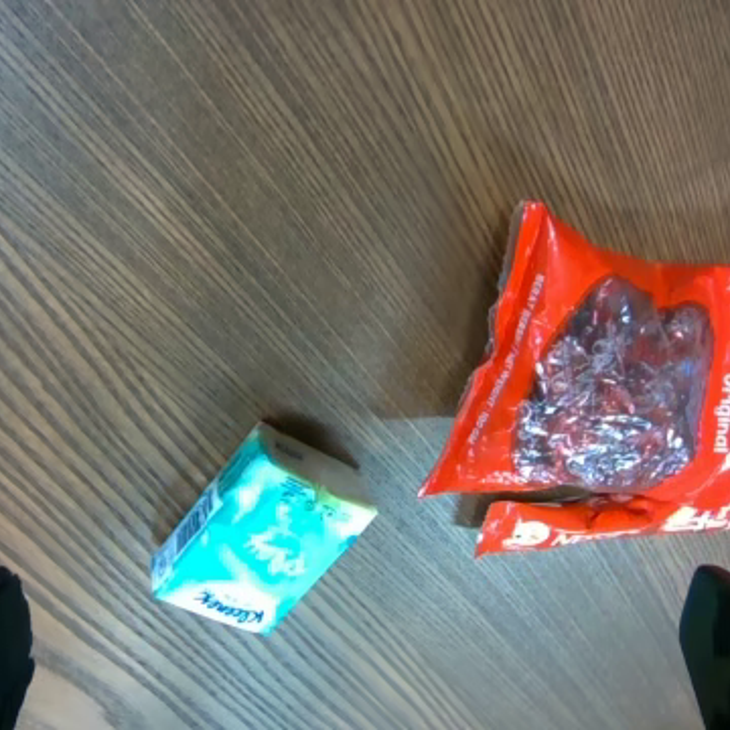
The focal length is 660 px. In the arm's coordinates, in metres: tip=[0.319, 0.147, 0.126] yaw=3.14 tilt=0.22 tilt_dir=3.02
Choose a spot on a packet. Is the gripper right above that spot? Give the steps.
Packet: pixel (662, 368)
Going straight down, the gripper lands at: (261, 277)
Error right in the image ≈ 0.133 m
Error up in the image ≈ -0.030 m
Image right, in the arm's axes = (cos(yaw), sin(yaw)) = (cos(3.14), sin(3.14)) = (-1.000, 0.002)
Image up, in the arm's axes = (-sin(yaw), cos(yaw)) = (-0.002, -1.000)
Move = error right · image right + error up · image up = 0.133 · (-1.000, 0.002) + (-0.030) · (-0.002, -1.000) = (-0.133, 0.030) m
Target = tip + move = (0.319, 0.147) + (-0.133, 0.030) = (0.186, 0.177) m
Length of the move = √((-0.133)² + 0.030²) = 0.136 m
Lined up (within 0.02 m)? 0.136 ≥ 0.02, so no
